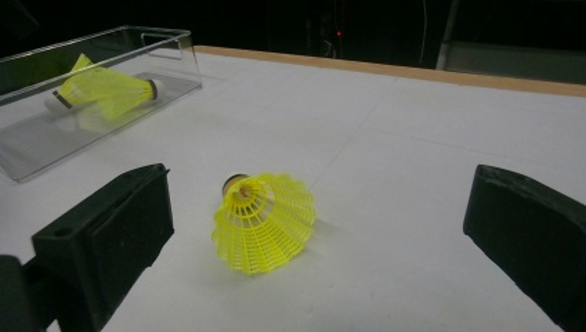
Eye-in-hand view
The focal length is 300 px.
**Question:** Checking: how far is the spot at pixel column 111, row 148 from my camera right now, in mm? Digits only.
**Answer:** 319

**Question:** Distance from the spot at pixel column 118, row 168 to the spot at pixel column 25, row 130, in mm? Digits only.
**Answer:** 88

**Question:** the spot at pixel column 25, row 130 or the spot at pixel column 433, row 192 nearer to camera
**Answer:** spot at pixel column 433, row 192

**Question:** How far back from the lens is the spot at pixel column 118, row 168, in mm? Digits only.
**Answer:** 288

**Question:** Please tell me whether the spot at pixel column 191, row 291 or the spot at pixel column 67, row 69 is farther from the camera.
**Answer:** spot at pixel column 67, row 69

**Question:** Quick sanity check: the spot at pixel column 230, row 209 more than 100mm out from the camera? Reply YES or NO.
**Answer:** YES

